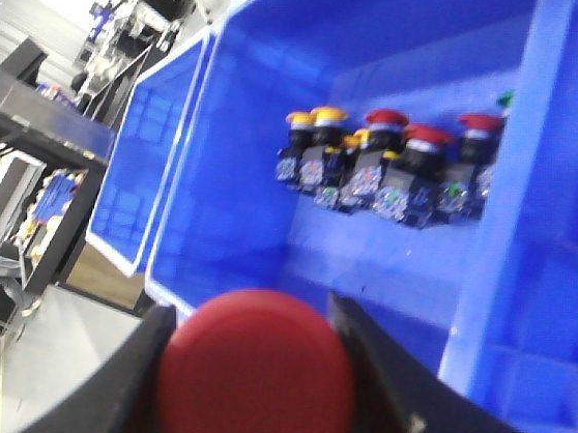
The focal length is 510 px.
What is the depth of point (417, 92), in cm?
49.8
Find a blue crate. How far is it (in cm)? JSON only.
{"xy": [139, 175], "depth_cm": 102.1}
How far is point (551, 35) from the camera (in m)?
0.202
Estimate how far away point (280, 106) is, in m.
0.615
